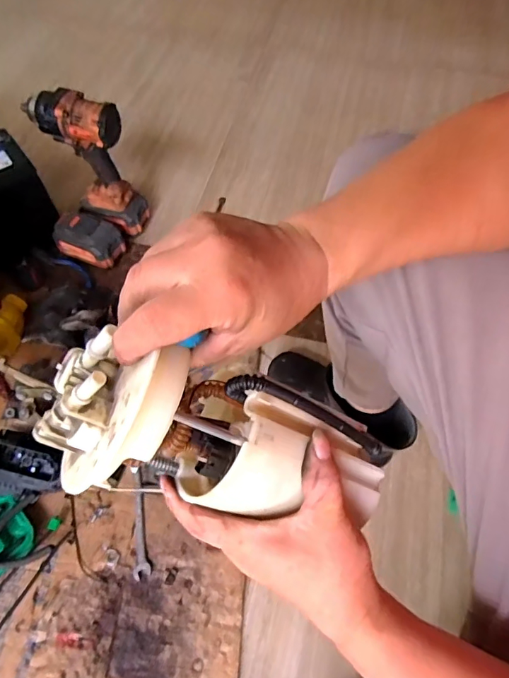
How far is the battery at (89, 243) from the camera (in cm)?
93.5
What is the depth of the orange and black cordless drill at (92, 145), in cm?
87.5
